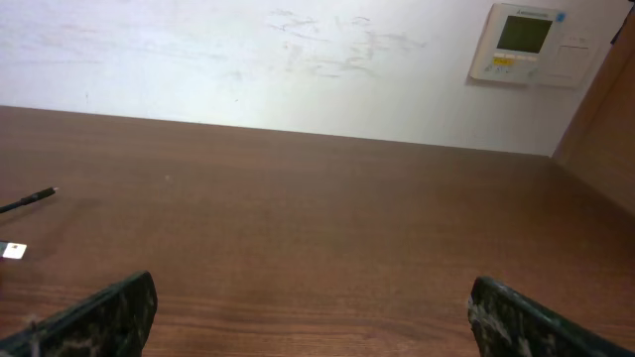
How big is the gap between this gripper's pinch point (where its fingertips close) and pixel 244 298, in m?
0.217

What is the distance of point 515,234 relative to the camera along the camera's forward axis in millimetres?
422

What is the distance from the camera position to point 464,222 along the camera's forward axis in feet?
1.420

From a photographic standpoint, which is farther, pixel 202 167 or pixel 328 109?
pixel 328 109

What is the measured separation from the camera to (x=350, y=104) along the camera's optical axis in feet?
1.972

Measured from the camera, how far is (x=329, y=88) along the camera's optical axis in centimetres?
58.5

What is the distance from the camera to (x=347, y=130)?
628mm

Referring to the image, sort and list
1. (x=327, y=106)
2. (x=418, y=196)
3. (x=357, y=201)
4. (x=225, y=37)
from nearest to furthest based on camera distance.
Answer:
1. (x=357, y=201)
2. (x=418, y=196)
3. (x=225, y=37)
4. (x=327, y=106)

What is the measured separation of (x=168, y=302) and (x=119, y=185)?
0.689 ft

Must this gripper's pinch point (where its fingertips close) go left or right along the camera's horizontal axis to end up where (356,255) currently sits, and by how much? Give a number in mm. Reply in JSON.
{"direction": "right", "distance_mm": 47}

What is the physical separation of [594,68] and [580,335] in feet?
2.380

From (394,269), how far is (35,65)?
0.664 meters

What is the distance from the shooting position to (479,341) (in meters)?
0.090

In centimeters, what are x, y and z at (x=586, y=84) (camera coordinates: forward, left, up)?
(59.5, -50.8, 17.3)

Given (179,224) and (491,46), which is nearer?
(179,224)

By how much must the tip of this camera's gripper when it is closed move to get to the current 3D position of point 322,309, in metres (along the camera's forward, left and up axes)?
(0.194, -0.008, -0.084)

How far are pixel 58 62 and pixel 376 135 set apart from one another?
57.8 cm

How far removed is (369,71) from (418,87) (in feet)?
0.317

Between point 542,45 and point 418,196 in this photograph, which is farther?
point 542,45

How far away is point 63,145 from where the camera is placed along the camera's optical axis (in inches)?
19.17

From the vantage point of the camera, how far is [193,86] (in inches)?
22.62

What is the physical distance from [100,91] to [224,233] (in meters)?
0.414

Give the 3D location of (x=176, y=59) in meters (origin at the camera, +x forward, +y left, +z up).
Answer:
(0.550, 0.238, 0.201)

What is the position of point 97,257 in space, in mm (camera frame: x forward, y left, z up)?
(309, 210, -78)

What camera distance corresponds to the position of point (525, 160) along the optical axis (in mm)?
645

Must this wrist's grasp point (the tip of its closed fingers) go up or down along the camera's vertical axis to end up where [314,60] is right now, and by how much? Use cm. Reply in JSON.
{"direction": "up", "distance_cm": 23.7}

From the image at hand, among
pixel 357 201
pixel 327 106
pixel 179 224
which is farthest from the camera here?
pixel 327 106
